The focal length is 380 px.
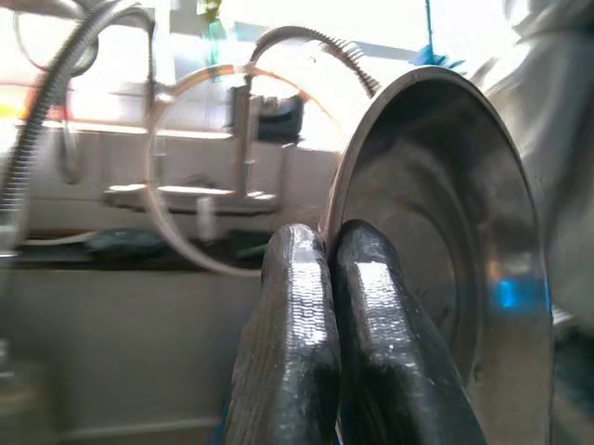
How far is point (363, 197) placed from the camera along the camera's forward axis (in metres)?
0.15

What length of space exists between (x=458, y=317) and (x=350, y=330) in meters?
0.15

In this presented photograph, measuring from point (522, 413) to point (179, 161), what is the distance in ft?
1.26

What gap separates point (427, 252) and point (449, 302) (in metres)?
0.03

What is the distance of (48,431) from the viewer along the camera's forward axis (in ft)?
1.26

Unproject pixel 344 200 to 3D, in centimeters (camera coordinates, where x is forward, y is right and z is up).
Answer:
(9.7, 1.2, 0.6)

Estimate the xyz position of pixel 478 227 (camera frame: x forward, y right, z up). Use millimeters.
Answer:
(201, 98, -3)

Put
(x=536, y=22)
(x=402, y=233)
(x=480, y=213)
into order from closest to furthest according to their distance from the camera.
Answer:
(x=402, y=233) < (x=480, y=213) < (x=536, y=22)

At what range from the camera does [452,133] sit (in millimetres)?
176

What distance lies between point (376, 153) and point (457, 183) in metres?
0.06

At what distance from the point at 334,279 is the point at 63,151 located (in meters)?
0.42

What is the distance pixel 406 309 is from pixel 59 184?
1.465 feet

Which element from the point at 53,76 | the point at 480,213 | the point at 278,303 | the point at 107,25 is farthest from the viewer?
the point at 107,25

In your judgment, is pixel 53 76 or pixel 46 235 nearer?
pixel 53 76

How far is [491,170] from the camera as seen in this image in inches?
7.56

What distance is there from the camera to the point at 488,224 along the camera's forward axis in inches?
7.92

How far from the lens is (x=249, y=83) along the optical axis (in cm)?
37.9

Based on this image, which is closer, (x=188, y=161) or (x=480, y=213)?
(x=480, y=213)

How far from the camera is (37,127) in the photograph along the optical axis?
0.780 feet

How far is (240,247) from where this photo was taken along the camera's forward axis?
41.7cm

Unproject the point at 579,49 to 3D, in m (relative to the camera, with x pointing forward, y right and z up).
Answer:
(0.321, 0.247, 0.153)

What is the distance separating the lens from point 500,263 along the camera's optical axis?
203 mm

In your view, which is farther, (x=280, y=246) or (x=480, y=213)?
(x=480, y=213)
